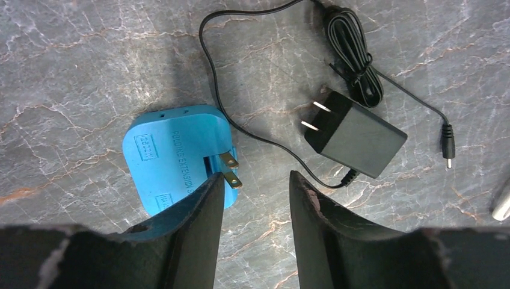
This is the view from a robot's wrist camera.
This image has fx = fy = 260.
Reading the camera's view from left to right, is the gripper reached before the black adapter seen at (349, 135)?
Answer: Yes
Would it be false to say the black adapter seen at (349, 135) is to the right of the blue plug seen at (177, 147) from the camera's view?
Answer: No
